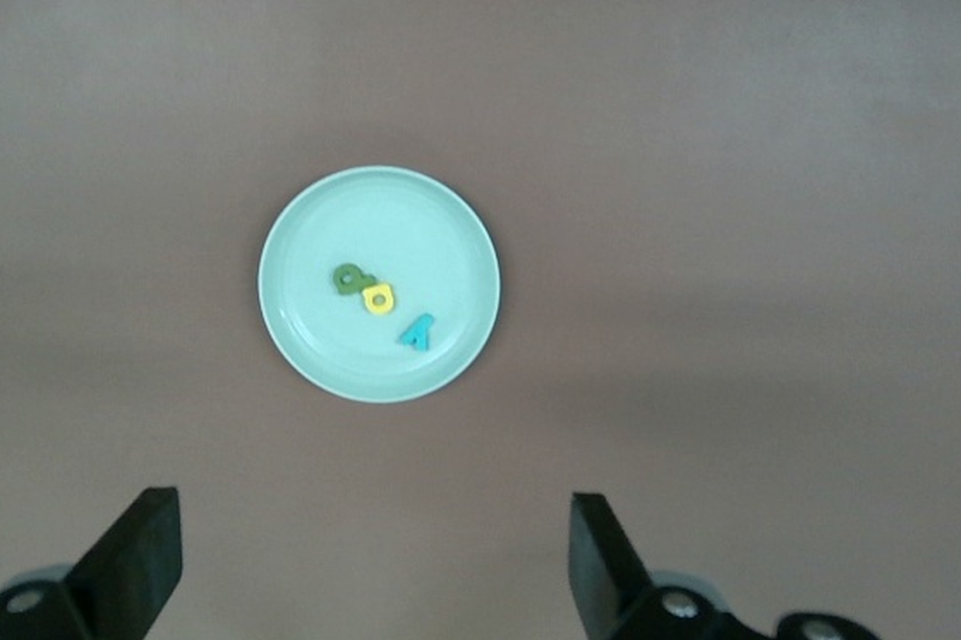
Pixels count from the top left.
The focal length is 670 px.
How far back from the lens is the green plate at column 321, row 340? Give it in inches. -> 22.6
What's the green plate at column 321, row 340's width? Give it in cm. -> 20.0
